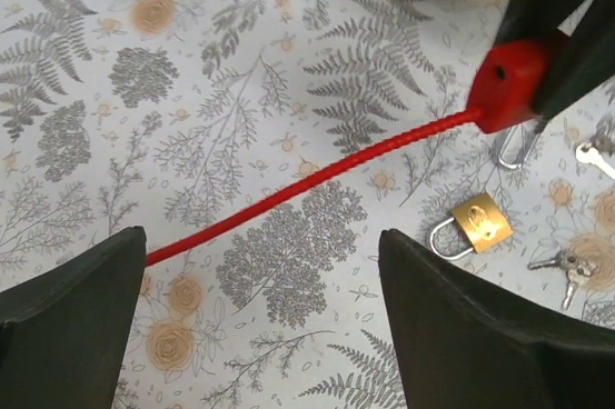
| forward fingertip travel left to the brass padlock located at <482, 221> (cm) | 12 |
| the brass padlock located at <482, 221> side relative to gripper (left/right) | right |
